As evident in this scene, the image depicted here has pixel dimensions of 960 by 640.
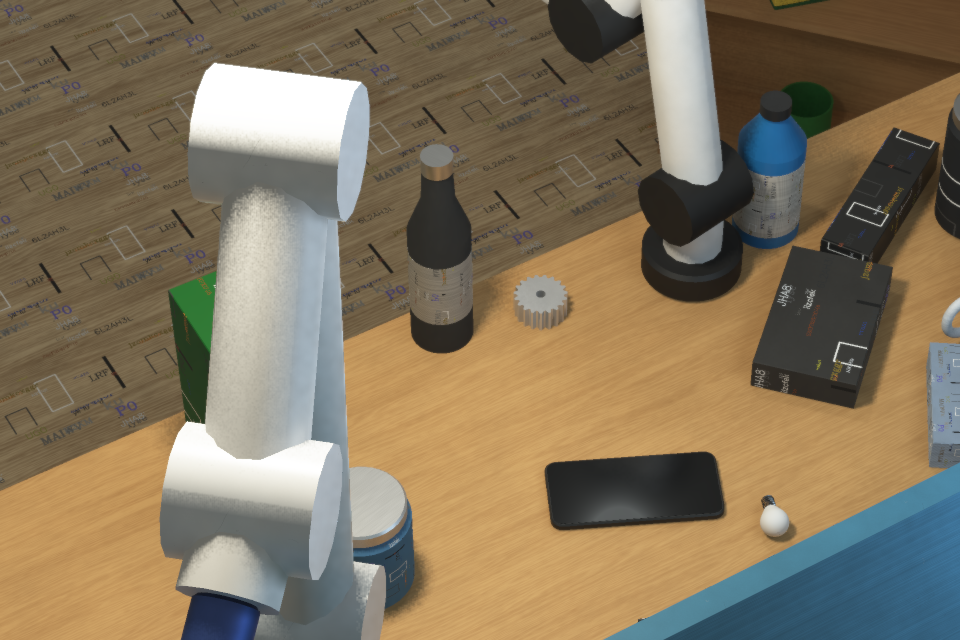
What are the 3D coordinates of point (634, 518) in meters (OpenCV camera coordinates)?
(0.139, 0.178, 2.485)

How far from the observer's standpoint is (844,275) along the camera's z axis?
2653mm

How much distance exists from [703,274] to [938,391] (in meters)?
0.258

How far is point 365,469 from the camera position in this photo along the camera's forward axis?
240.2 centimetres

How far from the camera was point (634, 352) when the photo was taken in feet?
8.642

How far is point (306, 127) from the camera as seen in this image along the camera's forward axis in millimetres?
1831

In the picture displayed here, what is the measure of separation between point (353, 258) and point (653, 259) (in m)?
1.372

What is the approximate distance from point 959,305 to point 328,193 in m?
0.927

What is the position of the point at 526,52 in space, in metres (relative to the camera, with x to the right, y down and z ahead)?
(0.072, -0.415, 4.296)

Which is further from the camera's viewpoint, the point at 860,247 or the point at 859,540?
the point at 860,247

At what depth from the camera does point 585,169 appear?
4.116 m

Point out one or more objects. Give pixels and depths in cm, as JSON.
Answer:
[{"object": "gear", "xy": [540, 302], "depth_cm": 264.8}, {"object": "box", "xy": [882, 197], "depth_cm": 271.9}]

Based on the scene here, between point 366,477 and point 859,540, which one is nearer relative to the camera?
point 859,540

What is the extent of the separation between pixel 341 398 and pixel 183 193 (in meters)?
2.100

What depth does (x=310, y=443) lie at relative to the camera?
186.2 centimetres

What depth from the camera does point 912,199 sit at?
9.021ft

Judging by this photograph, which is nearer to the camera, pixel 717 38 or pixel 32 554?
pixel 32 554

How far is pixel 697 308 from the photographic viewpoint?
2.672 m
